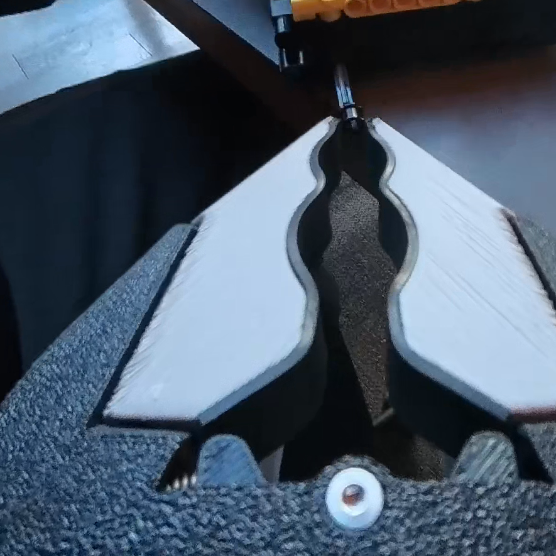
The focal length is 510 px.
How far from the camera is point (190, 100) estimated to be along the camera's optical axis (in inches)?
12.54

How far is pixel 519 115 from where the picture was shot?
0.146 m

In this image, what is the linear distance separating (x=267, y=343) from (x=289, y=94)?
0.137 m

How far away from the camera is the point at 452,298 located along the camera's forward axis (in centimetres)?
7.9

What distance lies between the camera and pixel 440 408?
72 mm

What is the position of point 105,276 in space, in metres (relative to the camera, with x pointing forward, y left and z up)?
(0.266, 0.081, 0.005)

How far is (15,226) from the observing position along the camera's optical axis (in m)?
0.282

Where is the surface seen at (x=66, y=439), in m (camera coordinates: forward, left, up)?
(0.070, 0.024, -0.018)

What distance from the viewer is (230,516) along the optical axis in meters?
0.057

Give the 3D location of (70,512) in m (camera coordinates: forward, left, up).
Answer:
(0.064, 0.021, -0.023)

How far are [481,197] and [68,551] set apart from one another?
0.082 m

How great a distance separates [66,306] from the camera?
259 mm

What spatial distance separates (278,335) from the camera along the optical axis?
3.05 inches

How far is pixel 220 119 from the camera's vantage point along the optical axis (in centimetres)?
31.2
